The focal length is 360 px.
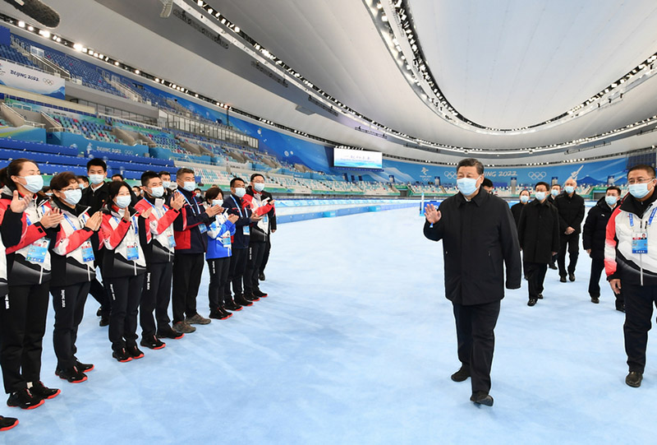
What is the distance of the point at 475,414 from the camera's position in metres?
2.31

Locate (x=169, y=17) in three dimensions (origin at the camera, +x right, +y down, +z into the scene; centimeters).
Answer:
(-672, -865, 1531)

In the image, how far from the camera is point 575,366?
300 centimetres

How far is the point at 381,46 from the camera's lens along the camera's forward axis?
17.8 metres

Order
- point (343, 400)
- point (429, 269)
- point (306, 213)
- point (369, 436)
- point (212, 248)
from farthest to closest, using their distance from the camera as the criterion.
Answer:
point (306, 213) → point (429, 269) → point (212, 248) → point (343, 400) → point (369, 436)

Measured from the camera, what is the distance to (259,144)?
33750 mm

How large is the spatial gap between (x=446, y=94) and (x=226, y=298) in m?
26.0

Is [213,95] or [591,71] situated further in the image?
[213,95]

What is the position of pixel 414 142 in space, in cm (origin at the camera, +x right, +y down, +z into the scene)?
(1186, -1101, 5003)

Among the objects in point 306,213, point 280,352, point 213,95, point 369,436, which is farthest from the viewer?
point 213,95

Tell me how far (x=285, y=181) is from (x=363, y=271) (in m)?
25.8

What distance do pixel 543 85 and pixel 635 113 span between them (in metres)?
17.4

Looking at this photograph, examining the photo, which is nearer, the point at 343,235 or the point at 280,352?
the point at 280,352

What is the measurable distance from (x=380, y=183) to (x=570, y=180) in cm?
4445

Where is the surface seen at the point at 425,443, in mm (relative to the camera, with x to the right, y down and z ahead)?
(542, 1231, 2018)

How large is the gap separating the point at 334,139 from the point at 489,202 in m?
42.0

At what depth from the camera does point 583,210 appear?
5832 mm

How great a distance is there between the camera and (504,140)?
48.2 meters

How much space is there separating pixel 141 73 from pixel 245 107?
9.28 metres

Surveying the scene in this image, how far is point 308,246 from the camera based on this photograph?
9945mm

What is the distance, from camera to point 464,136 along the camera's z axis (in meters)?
46.4

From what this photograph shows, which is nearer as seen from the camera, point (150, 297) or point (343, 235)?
point (150, 297)

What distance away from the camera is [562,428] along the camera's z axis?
218cm
